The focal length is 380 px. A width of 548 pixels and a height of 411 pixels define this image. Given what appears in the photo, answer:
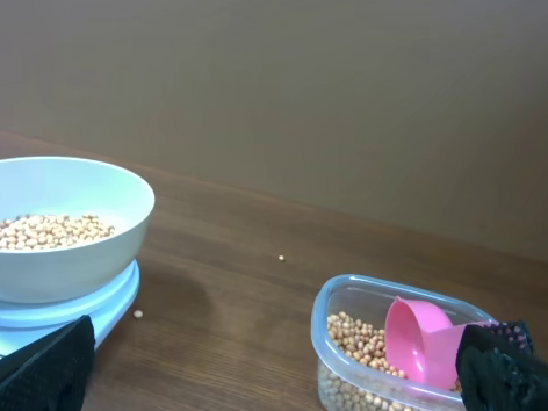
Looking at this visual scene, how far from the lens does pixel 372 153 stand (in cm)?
58.6

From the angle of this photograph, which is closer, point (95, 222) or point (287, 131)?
point (95, 222)

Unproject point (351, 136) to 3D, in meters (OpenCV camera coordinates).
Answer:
(0.119, -0.107, 0.580)

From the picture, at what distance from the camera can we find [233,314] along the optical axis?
371mm

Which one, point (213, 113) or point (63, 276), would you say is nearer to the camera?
point (63, 276)

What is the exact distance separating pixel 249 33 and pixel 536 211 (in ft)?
1.70

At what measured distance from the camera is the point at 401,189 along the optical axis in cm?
60.1

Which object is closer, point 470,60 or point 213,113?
point 470,60

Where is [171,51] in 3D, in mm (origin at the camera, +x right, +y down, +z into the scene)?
(-157, -235, 573)

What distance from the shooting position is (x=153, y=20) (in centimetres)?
55.9

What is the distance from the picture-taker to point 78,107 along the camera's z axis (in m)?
0.64

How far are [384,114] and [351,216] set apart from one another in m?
0.17

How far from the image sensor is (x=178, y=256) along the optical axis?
1.450ft

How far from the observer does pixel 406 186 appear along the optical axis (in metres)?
0.60

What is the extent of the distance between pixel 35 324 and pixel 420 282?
42.3cm

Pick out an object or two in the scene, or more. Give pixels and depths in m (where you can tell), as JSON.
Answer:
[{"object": "clear tub", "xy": [333, 326]}, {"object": "pink scoop", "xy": [420, 337], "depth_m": 0.269}]

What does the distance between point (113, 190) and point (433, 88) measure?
0.44m

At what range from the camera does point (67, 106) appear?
2.106ft
